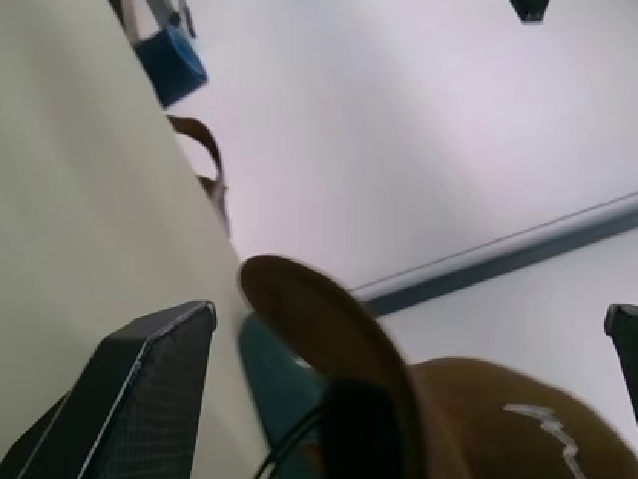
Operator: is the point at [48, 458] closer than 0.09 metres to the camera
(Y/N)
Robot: Y.
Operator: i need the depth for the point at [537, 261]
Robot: 0.912 metres.
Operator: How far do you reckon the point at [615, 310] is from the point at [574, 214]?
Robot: 0.917 metres.
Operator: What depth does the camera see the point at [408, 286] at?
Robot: 0.927 metres.
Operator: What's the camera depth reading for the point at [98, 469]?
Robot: 0.060 metres.
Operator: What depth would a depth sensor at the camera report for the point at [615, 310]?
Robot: 0.108 metres.
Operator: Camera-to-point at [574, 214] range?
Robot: 0.955 metres.
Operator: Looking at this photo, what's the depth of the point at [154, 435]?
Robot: 0.074 metres.
